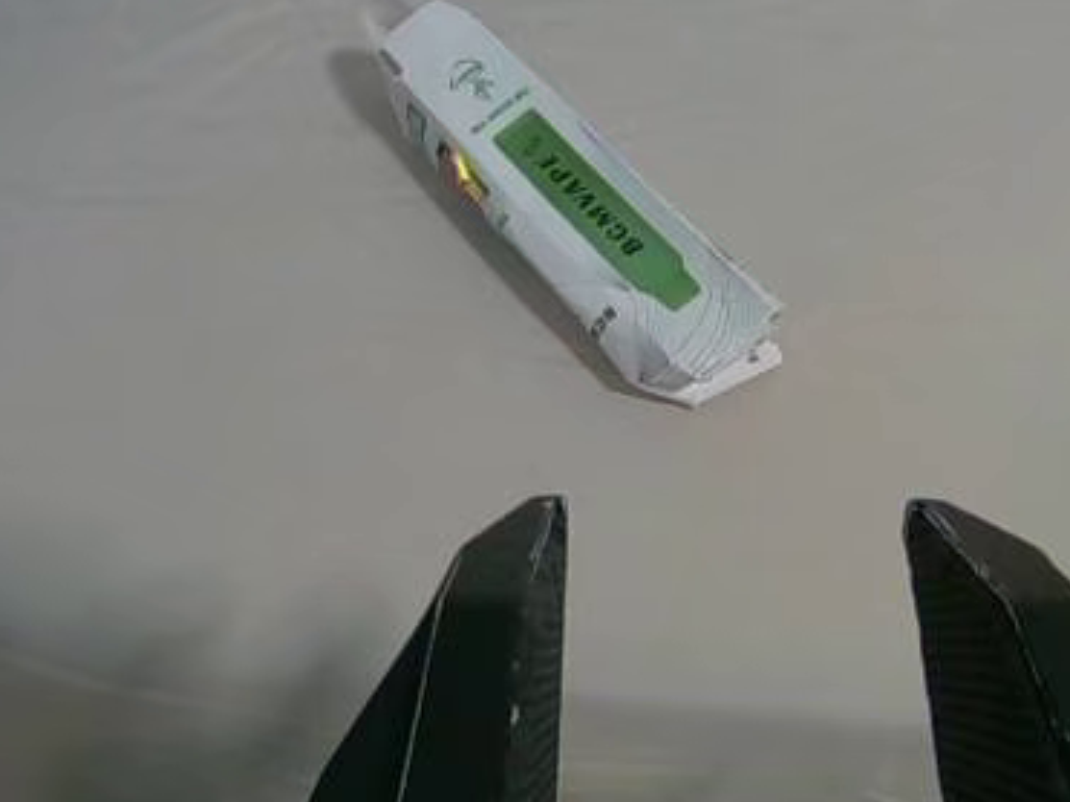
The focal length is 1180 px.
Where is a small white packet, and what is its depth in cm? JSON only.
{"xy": [684, 324], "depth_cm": 31.8}
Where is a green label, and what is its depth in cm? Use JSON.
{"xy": [581, 194], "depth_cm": 33.2}
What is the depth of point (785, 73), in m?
0.392
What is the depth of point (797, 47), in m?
0.398
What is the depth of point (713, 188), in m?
0.369
